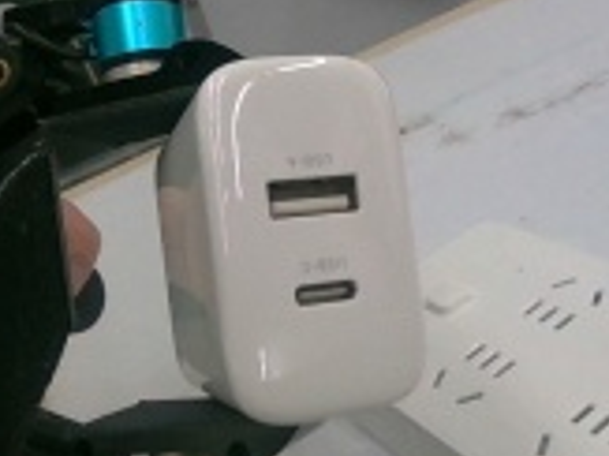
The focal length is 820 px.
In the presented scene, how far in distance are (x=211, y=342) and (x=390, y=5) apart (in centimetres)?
185.7

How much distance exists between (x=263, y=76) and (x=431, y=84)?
437mm

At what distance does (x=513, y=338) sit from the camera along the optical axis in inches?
9.71

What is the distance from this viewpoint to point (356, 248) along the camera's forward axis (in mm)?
107

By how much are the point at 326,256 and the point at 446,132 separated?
365 millimetres

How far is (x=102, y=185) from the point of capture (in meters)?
0.58

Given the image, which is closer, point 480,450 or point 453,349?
point 480,450

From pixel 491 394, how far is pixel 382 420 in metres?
0.04

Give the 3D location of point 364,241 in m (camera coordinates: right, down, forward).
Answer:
(0.008, 0.002, 0.107)

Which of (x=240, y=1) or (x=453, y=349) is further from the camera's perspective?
(x=240, y=1)

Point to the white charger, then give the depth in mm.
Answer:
(297, 244), 105 mm

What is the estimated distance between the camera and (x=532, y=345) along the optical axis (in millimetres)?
242

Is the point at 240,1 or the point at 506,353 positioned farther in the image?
the point at 240,1

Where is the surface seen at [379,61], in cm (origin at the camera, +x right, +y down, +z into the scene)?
(5.5, -12.2, 60.1)

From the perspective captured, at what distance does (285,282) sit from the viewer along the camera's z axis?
0.10 m

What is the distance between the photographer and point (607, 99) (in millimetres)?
427

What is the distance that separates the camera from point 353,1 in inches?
73.02

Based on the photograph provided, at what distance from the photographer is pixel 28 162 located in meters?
0.10
